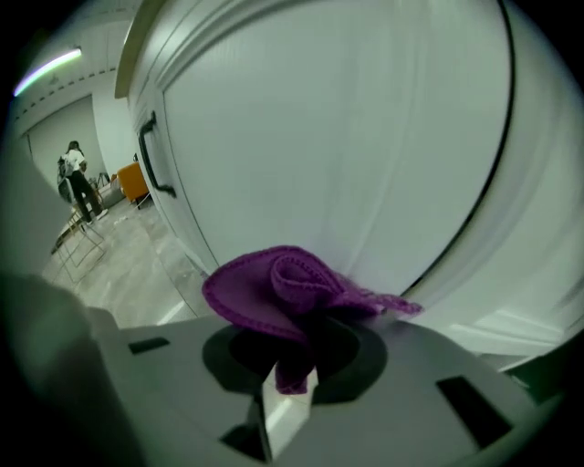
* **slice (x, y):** not visible
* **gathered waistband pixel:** gathered waistband not visible
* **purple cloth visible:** yes
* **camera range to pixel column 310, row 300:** 0.088 m
